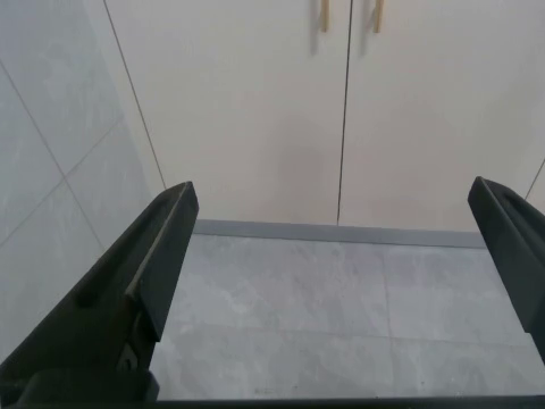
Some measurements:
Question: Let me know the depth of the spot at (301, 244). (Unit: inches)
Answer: Approximately 39.8 inches

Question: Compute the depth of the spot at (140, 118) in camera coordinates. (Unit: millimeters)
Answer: Approximately 756 millimeters

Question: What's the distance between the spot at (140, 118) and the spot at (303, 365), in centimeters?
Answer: Approximately 59.5 centimeters

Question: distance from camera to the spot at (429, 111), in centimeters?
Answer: Approximately 65.1 centimeters

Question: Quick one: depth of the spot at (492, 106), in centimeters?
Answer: Approximately 62.5 centimeters

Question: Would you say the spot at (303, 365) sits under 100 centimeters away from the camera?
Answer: Yes

